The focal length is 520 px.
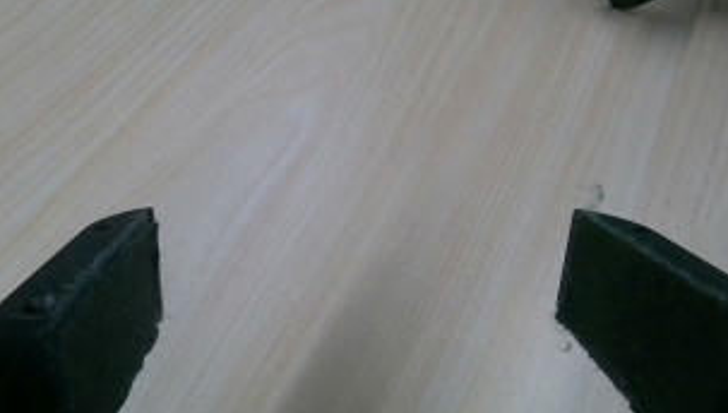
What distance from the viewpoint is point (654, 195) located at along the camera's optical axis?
0.681 ft

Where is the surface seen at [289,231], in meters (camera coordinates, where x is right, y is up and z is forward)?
(-0.026, -0.009, 0.182)

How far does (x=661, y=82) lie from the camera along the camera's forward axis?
0.781ft

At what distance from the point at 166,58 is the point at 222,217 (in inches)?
3.16

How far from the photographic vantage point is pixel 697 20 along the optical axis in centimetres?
26.0

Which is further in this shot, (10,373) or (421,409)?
(421,409)

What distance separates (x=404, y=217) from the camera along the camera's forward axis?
7.49 inches

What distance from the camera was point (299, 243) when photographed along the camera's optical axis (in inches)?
7.07

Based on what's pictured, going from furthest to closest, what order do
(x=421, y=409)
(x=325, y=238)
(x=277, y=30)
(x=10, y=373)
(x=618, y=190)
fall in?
(x=277, y=30) → (x=618, y=190) → (x=325, y=238) → (x=421, y=409) → (x=10, y=373)

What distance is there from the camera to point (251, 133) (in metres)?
0.199

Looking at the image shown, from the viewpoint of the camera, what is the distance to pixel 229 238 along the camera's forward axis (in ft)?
0.582

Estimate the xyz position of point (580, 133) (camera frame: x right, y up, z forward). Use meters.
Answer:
(0.087, 0.030, 0.219)

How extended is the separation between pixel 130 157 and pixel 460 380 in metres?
0.139

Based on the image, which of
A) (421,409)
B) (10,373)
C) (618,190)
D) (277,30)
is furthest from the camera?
(277,30)

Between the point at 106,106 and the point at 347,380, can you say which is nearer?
the point at 347,380

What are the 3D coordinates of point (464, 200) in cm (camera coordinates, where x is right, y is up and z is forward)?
(3.7, 0.2, 19.7)

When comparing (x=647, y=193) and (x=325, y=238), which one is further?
(x=647, y=193)

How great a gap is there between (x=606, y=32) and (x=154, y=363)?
0.237m

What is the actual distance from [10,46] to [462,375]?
220 mm

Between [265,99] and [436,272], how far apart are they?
9.6 cm

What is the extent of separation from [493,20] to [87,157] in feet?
0.609

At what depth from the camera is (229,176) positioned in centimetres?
18.9

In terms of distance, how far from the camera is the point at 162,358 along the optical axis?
6.12 inches
